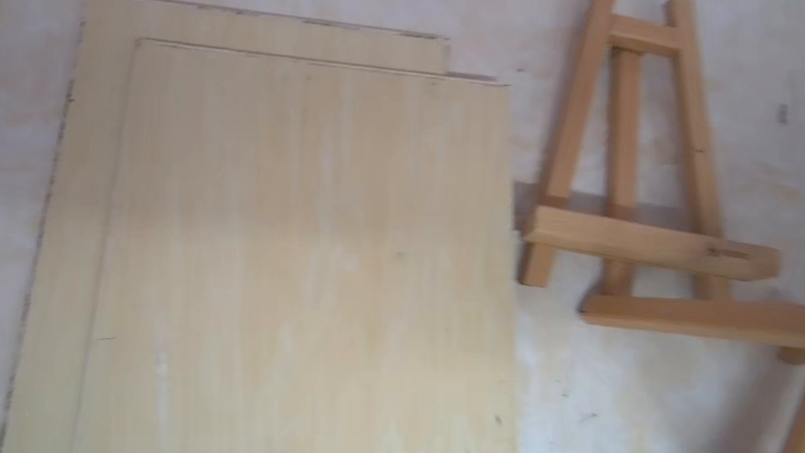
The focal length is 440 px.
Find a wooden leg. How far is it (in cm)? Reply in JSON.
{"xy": [591, 53], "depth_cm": 37.9}
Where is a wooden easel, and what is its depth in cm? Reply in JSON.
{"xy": [608, 236], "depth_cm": 32.9}
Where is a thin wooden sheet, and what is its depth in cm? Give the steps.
Pixel: (299, 372)
Endpoints: (88, 355), (513, 408)
Size in the image = sqrt((513 - 88)**2 + (408 - 355)**2) = 428 px
True size ~ 30.6 cm
Depth = focal length * true size / size in the image = 440 * 30.6 / 428 = 31.5 cm
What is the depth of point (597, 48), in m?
0.38
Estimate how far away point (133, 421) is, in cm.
30.3
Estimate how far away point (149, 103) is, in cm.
34.9
